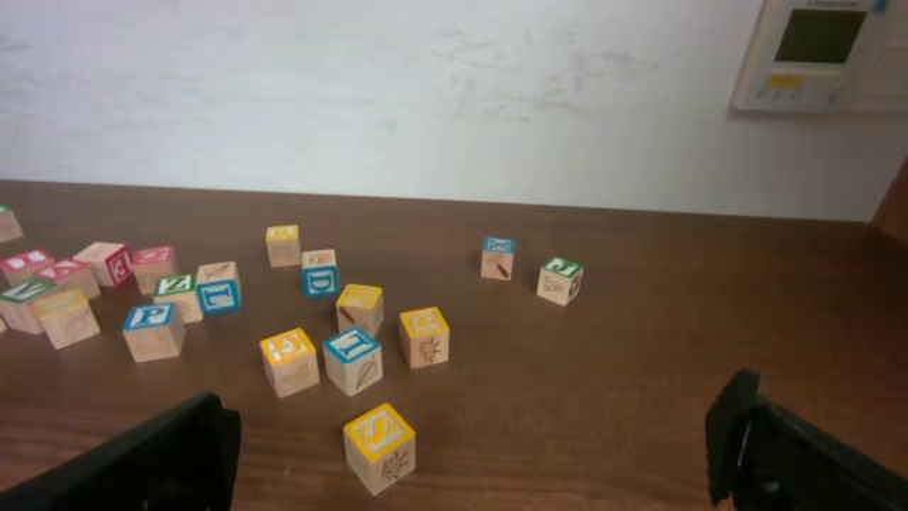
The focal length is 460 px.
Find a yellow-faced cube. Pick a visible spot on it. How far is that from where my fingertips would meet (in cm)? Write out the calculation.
Where the fingertips would meet: pixel (449, 422), depth: about 9.5 cm
Yellow-faced cube: pixel (379, 437), depth: about 25.5 cm
Forward = object depth - fingertip depth = 25.5 - 9.5 = 16.0 cm
Right of the fingertips: about -3.9 cm
Down from the fingertips: about 6.7 cm
Straight-line distance = sqrt(forward^2 + right^2 + down^2) = sqrt(16.0^2 + (-3.9)^2 + 6.7^2) = 17.8 cm
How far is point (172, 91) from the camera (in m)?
0.57
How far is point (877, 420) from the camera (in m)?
0.32
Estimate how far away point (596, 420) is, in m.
0.31
